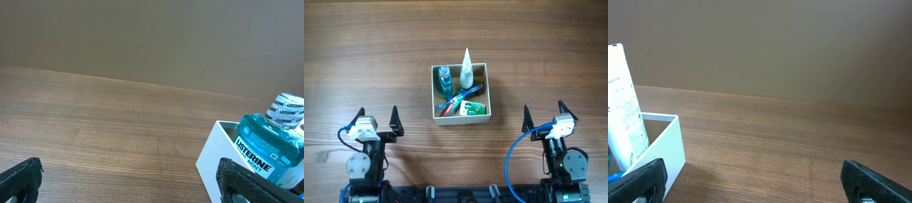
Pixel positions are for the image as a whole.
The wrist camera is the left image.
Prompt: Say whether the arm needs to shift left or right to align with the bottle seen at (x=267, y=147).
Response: right

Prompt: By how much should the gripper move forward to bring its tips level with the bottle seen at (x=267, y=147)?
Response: 10.3cm

